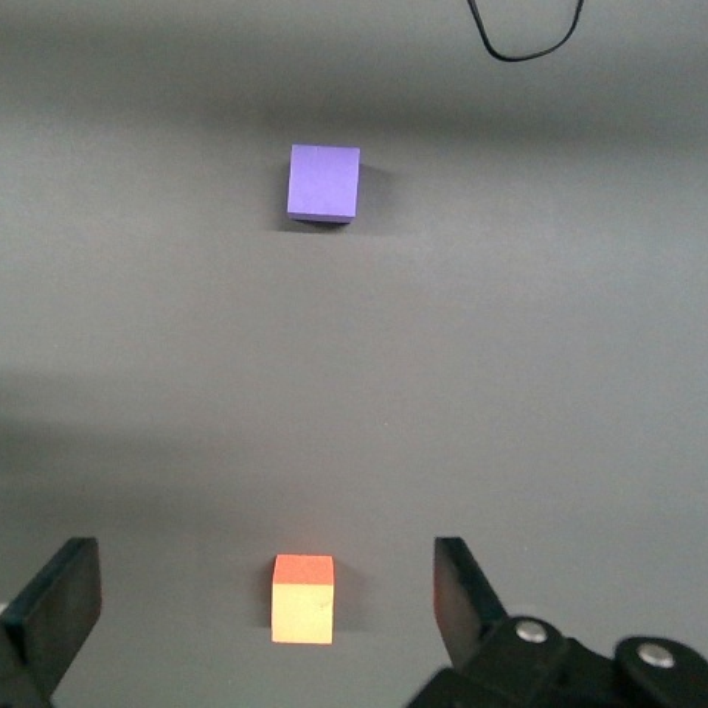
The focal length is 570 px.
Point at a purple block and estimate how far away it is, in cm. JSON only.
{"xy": [323, 173], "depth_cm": 50.8}
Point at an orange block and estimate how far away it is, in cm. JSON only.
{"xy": [304, 578], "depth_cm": 56.7}
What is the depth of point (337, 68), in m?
0.55
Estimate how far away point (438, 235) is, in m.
0.57
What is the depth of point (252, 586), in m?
0.62
